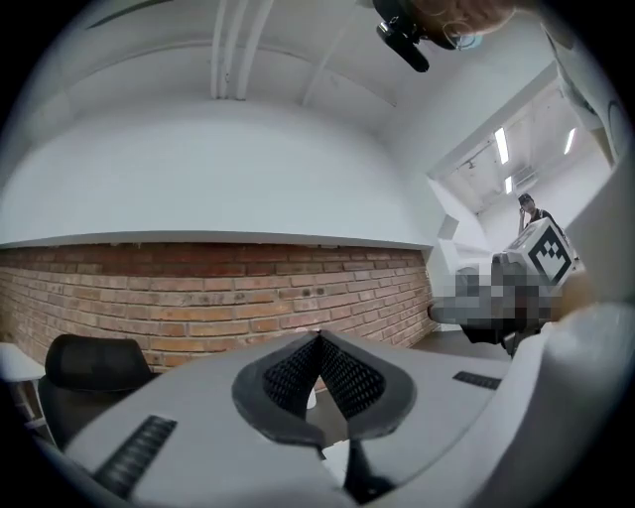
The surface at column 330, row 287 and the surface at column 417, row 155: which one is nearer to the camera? The closer one is the surface at column 330, row 287.
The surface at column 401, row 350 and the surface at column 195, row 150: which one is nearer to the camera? The closer one is the surface at column 401, row 350.
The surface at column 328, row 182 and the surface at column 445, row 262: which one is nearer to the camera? The closer one is the surface at column 328, row 182.
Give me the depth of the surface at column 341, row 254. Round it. The depth is 85cm.
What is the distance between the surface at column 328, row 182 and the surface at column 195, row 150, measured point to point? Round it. Roughly 77cm.
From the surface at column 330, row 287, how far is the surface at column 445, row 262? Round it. Around 103cm, point to point.
